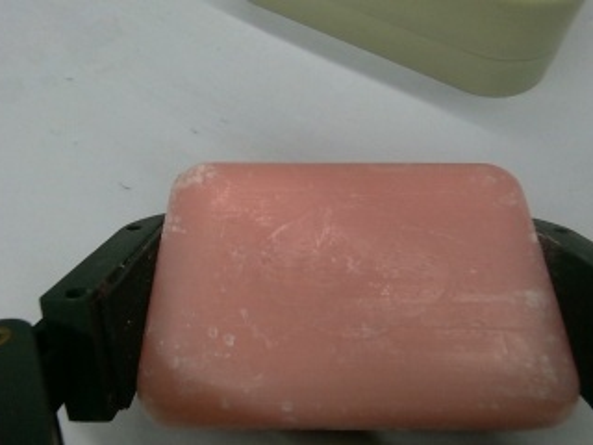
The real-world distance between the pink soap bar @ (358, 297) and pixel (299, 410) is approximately 0.8 inches.
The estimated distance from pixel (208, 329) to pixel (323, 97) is 3.6 inches.
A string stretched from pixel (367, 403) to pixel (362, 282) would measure 0.8 inches.
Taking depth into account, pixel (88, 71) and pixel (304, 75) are 3.0 inches apart.
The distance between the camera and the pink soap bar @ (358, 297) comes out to 2.7 inches.
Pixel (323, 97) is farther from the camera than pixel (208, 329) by 2.6 inches.
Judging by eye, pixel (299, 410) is 2.5 inches from the camera.
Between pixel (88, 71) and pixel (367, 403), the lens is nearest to pixel (367, 403).
